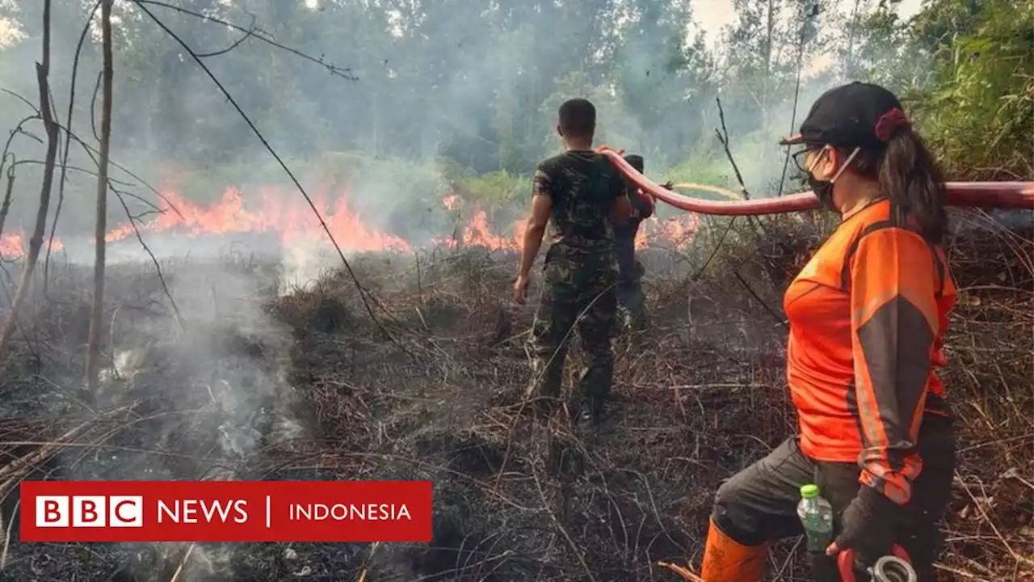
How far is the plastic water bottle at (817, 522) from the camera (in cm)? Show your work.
Edges: (806, 484), (824, 552)
True size ≈ 17.8 cm
Size in pixels = √((824 - 806)² + (552 - 484)²) = 70 px
Focal length ≈ 640 px
Distance from the camera = focal length · true size / size in pixels = 640 · 17.8 / 70 = 162.7 cm
